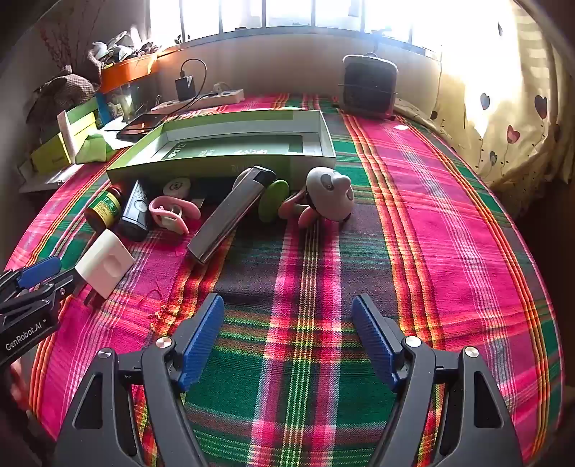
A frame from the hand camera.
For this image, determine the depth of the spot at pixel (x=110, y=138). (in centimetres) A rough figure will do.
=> 28 cm
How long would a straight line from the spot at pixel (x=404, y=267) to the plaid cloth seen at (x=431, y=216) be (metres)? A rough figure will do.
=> 0.08 m
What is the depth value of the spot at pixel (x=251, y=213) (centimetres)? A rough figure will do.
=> 18 cm
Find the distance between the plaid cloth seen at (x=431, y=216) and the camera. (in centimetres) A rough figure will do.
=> 17 cm
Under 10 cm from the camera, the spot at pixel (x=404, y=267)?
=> No
